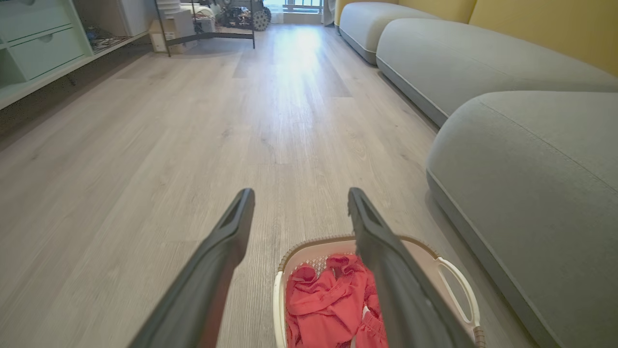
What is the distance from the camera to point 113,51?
6.362 feet

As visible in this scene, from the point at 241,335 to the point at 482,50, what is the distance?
3.861 ft

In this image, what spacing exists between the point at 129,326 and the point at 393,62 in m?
1.612

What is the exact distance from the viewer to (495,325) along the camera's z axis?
47.0 centimetres

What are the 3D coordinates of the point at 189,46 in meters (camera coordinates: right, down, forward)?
(-1.038, -1.062, 2.067)

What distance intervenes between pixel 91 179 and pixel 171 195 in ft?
1.023

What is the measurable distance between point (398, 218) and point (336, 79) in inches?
45.89

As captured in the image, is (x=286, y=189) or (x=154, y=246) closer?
(x=154, y=246)

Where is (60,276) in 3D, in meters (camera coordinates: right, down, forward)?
(-0.578, 0.260, 0.519)

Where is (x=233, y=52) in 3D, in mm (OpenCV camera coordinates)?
(-633, -985, 2030)

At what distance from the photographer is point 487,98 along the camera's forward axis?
21.03 inches

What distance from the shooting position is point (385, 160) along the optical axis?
2.957 ft

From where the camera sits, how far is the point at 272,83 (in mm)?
1487

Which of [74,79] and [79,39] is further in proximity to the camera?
[74,79]

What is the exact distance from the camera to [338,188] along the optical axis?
0.775m

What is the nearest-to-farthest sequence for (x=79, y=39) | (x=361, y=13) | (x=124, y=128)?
(x=124, y=128)
(x=79, y=39)
(x=361, y=13)

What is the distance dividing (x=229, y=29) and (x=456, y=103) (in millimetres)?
2776

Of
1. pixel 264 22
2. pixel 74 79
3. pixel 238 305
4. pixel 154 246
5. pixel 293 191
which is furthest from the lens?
pixel 264 22

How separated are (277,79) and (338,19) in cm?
167.8

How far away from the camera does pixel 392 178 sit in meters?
0.822

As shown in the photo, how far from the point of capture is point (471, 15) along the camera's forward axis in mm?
1542

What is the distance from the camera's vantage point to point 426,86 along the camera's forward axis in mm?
1089

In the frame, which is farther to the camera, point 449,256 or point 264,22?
point 264,22
